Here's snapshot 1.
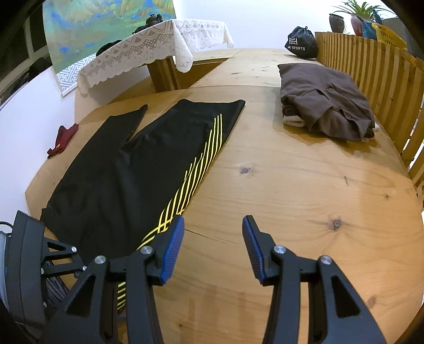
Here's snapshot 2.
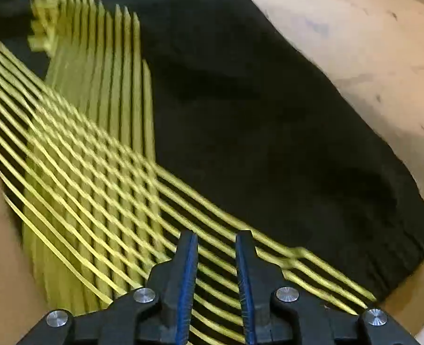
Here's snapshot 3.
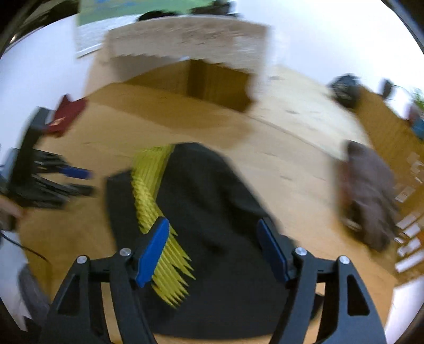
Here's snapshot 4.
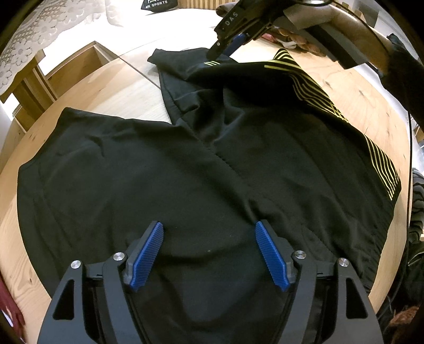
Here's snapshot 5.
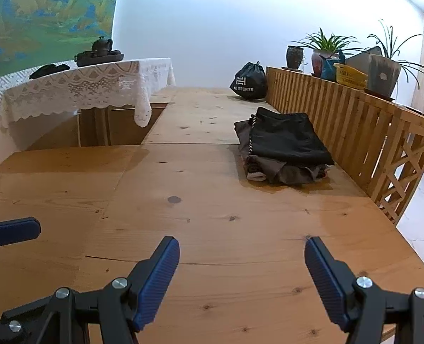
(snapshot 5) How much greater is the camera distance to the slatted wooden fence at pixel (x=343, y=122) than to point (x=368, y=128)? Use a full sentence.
With point (x=368, y=128) set to zero depth, the slatted wooden fence at pixel (x=343, y=122) sits at 127 mm.
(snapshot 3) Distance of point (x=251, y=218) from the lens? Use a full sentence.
The range from the camera to point (x=251, y=218) is 269 mm.
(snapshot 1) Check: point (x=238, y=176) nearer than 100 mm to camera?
No
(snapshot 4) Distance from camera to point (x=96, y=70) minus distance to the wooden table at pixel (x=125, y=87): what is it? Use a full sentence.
From the camera, point (x=96, y=70) is more distant than the wooden table at pixel (x=125, y=87) by 44 mm.
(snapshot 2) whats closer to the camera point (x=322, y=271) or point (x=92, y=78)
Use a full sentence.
Of the two, point (x=322, y=271) and point (x=92, y=78), the one nearest the camera is point (x=322, y=271).
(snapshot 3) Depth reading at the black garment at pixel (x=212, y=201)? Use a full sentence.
Along the camera's viewing axis, the black garment at pixel (x=212, y=201) is 289 mm out.
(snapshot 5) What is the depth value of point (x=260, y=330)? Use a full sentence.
The camera is separated from point (x=260, y=330) by 236 mm.
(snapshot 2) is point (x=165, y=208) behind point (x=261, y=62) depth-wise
No
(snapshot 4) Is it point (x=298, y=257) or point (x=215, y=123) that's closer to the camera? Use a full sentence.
Of point (x=215, y=123) and point (x=298, y=257), the one nearer the lens is point (x=298, y=257).
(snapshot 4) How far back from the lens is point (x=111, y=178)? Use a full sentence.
The range from the camera to point (x=111, y=178) is 134 mm.
